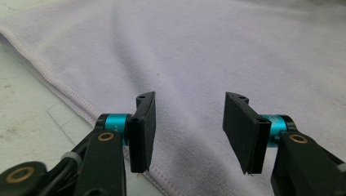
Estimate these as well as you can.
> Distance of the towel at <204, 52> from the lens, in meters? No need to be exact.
About 0.20 m from the camera.
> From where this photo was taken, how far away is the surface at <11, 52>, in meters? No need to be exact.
Estimated at 0.19 m.
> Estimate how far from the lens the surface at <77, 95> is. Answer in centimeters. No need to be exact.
It's 16 cm away.
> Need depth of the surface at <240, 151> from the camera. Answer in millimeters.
The camera is 82 mm from the surface at <240, 151>.
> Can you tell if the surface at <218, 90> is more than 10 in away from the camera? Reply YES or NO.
NO
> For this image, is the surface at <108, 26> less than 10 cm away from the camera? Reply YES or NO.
NO
